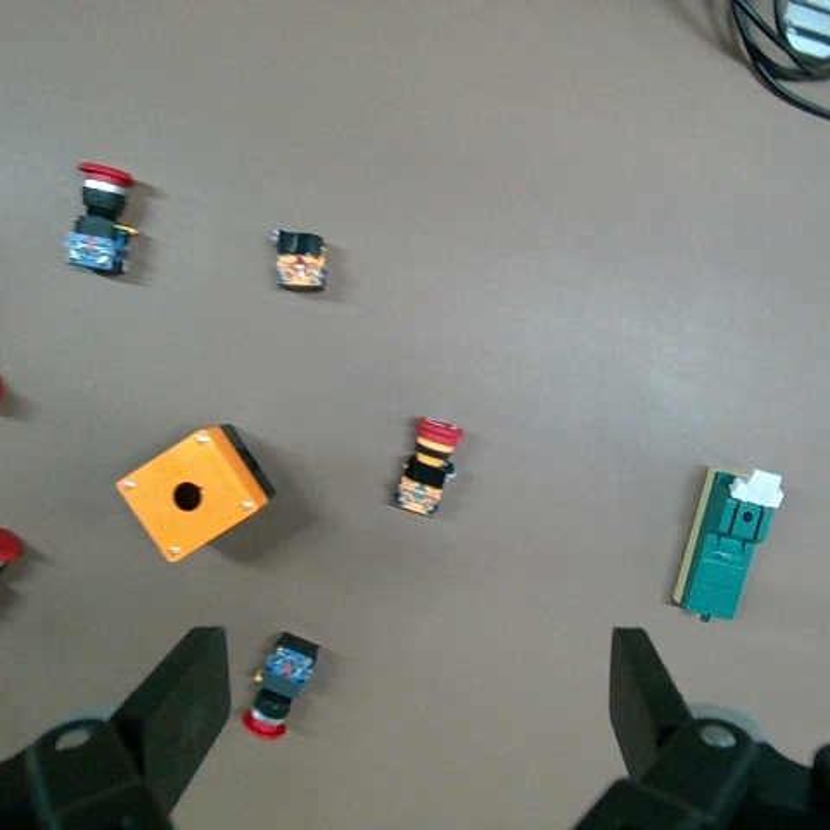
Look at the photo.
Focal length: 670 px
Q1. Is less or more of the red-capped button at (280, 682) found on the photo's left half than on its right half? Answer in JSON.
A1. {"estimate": "more"}

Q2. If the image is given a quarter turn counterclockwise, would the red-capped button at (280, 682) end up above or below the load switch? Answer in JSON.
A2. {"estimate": "below"}

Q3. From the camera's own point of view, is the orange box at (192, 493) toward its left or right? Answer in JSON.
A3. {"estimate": "left"}

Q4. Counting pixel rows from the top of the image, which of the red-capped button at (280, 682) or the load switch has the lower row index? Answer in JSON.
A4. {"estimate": "the load switch"}

